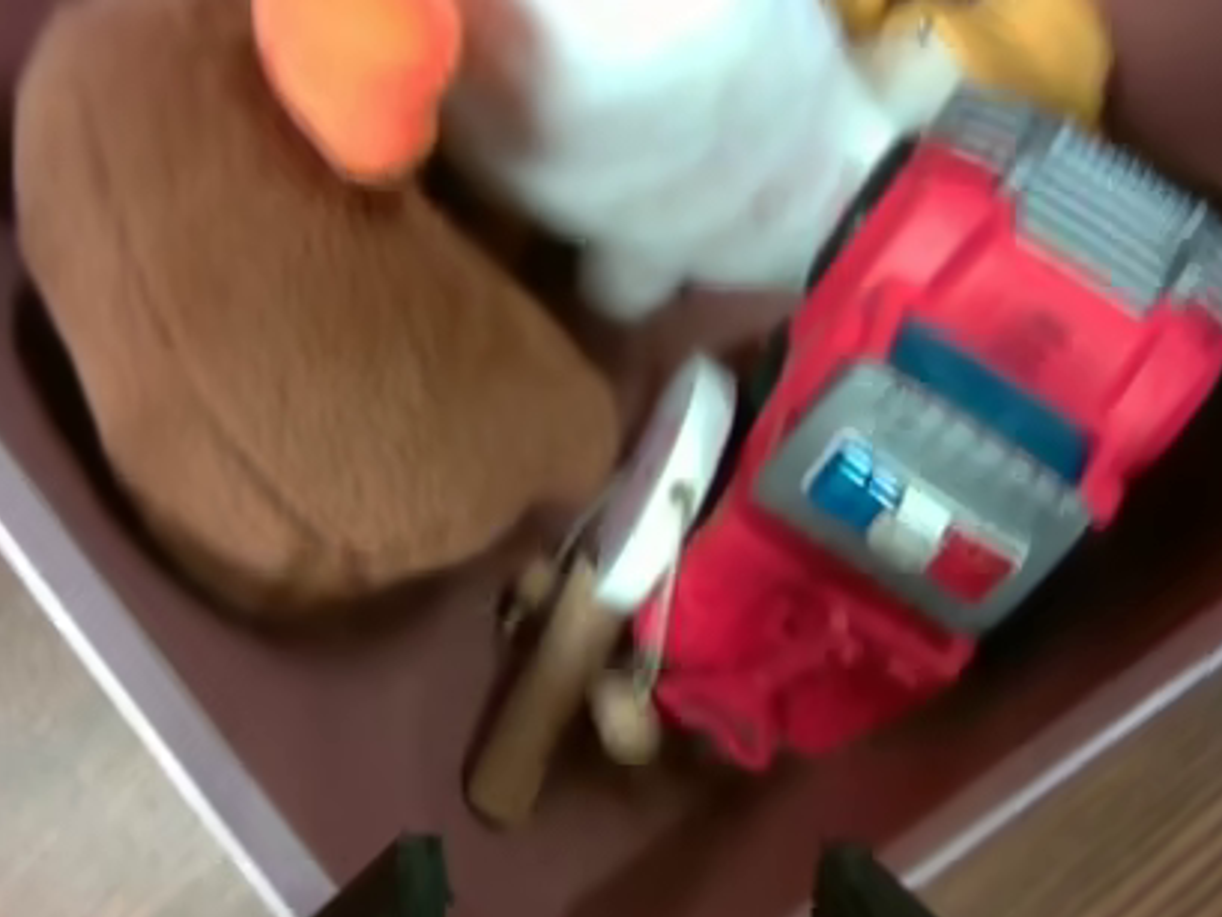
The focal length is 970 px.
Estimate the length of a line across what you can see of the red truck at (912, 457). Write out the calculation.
Physical size ≈ 11.5 cm
Edge pixels: (696, 733), (1143, 164)
Size in pixels = √((1143 - 696)² + (733 - 164)²) = 724 px
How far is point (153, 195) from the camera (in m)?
0.128
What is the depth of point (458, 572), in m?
0.214
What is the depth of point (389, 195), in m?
0.140
